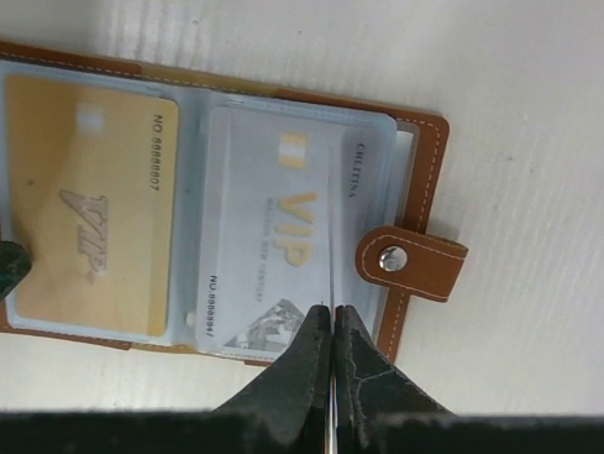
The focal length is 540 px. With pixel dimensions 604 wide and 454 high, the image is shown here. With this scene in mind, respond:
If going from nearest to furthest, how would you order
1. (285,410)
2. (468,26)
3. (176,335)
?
(285,410) → (468,26) → (176,335)

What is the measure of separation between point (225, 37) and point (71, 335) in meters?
0.126

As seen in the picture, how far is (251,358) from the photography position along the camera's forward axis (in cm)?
20.1

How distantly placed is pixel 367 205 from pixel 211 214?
53mm

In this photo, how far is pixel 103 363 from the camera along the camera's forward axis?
0.214 meters

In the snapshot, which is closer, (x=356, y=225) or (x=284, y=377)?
(x=284, y=377)

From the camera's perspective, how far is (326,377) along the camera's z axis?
91 mm

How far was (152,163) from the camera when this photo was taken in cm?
18.0

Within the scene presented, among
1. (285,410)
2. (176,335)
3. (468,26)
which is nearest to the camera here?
(285,410)

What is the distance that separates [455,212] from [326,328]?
0.088 meters

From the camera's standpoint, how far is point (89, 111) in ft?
0.579

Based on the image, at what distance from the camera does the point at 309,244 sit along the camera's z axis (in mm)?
185

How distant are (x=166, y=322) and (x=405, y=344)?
0.091 m

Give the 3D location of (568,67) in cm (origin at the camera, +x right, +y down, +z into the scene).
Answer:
(8.7, -5.2, 17.1)

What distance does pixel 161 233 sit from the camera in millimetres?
187

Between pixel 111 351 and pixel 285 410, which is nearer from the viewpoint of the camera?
pixel 285 410

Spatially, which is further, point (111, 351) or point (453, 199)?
point (111, 351)

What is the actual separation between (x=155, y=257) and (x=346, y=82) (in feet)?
0.291

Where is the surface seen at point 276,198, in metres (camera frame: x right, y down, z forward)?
(-0.008, -0.009, 0.180)

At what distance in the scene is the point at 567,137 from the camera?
178 mm

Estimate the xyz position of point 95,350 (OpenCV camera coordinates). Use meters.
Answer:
(-0.081, 0.049, 0.213)

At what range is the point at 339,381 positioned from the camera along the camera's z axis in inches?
3.56

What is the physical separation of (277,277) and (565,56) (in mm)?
121
